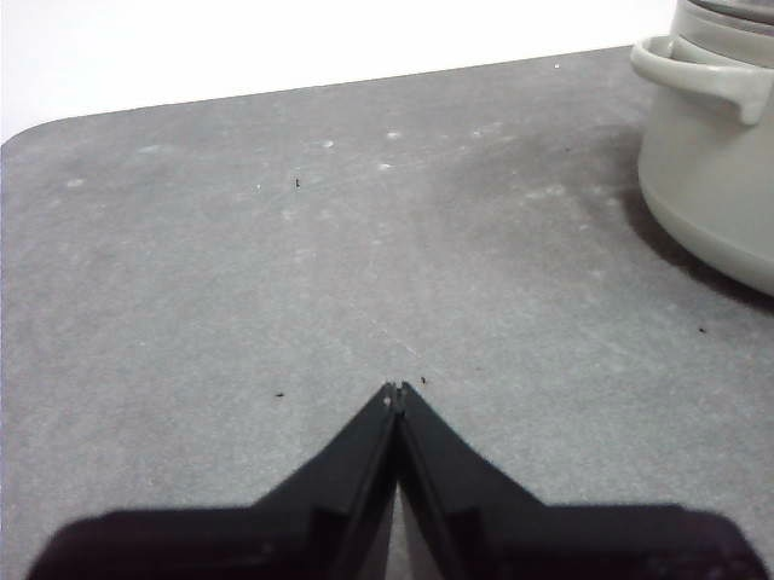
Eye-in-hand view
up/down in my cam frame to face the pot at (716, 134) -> up
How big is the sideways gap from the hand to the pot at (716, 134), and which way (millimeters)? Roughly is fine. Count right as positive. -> +155
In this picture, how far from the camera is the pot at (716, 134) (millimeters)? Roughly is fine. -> 268
